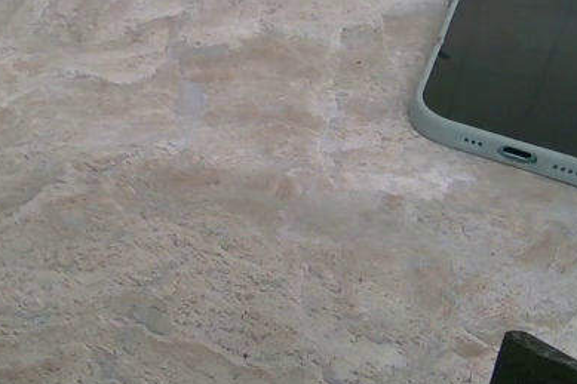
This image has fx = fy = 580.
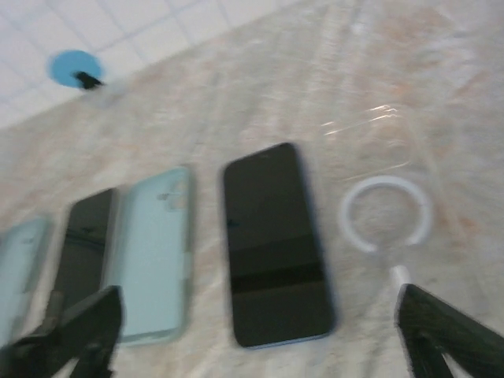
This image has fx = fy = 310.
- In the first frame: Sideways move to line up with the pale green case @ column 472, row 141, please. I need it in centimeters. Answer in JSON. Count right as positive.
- {"right_cm": 9}
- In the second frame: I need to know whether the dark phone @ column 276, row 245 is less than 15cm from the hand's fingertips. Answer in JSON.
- {"answer": true}
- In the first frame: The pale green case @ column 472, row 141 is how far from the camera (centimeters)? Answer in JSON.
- {"answer_cm": 19}
